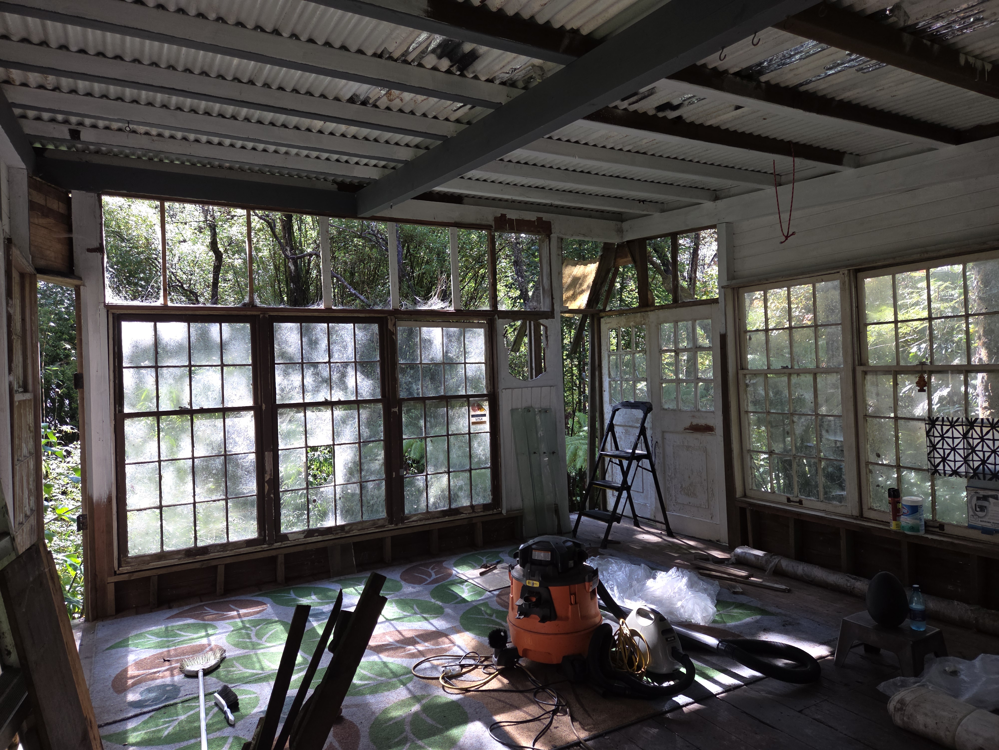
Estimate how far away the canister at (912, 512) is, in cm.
406.7
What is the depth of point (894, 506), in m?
4.131
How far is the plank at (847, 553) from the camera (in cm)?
462.3
